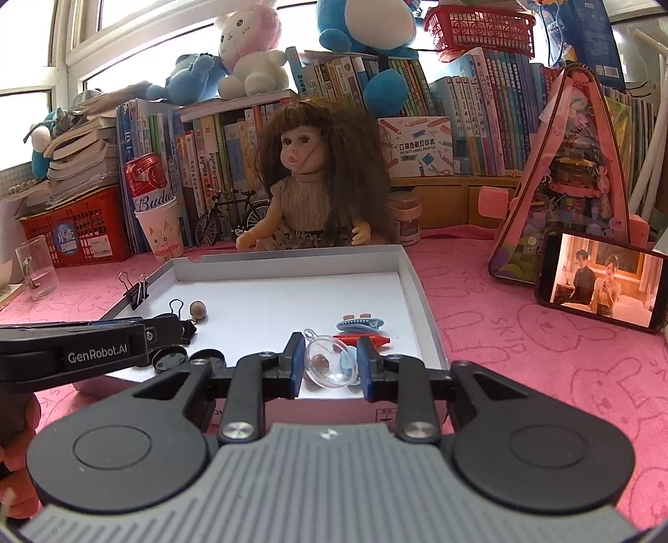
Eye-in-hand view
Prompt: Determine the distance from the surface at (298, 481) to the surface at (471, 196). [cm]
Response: Best guess: 49.8 cm.

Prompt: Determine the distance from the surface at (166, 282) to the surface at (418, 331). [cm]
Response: Best guess: 31.3 cm.

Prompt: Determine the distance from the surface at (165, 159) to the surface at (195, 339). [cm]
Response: Best guess: 38.9 cm.

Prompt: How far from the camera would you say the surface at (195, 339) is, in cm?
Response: I'd say 27.0 cm.

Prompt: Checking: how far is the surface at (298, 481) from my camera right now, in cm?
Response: Estimated at 4.1 cm.

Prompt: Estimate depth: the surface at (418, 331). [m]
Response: It's roughly 0.248 m from the lens.

